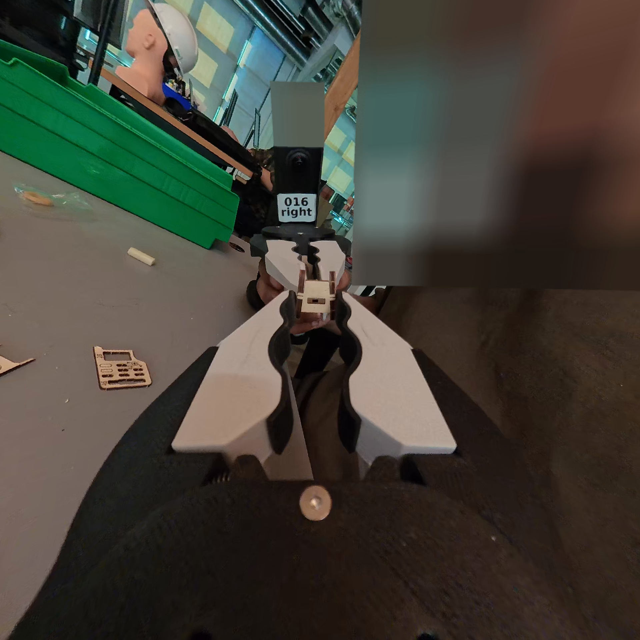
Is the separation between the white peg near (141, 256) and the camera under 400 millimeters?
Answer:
Yes
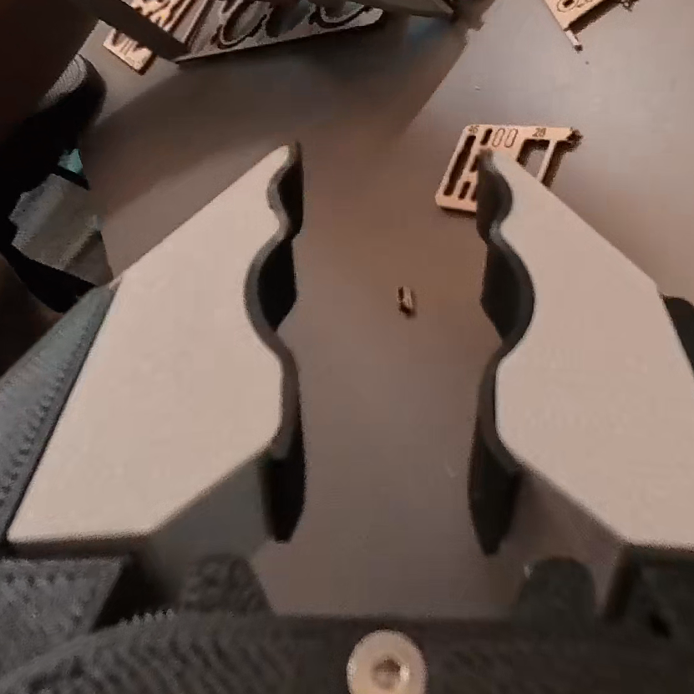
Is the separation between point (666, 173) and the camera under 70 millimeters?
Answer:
No
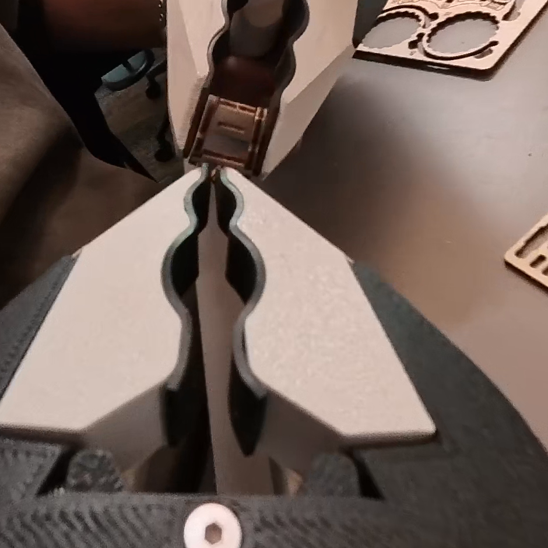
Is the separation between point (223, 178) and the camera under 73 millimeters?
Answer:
No
